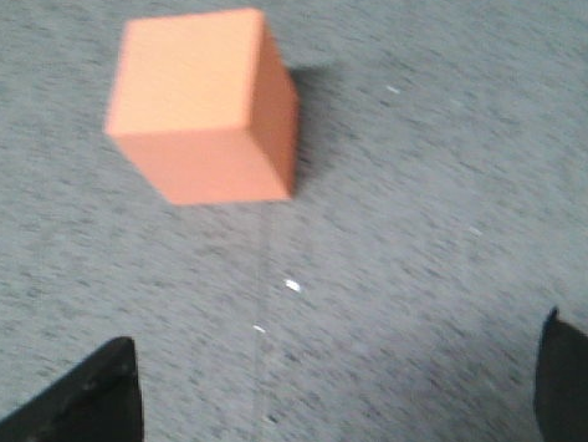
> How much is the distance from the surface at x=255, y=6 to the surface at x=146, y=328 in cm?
They're about 18.9 centimeters apart.
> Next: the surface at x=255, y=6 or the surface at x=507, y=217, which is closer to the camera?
Should be the surface at x=507, y=217.
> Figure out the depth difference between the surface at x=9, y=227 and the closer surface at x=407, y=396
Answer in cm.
The surface at x=9, y=227 sits 8.0 centimeters further back.
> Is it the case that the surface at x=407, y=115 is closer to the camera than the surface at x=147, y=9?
yes
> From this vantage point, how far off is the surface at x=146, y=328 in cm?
I'd estimate 27.7 centimeters.
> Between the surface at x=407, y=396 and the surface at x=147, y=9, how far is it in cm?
It's about 26.7 centimeters.
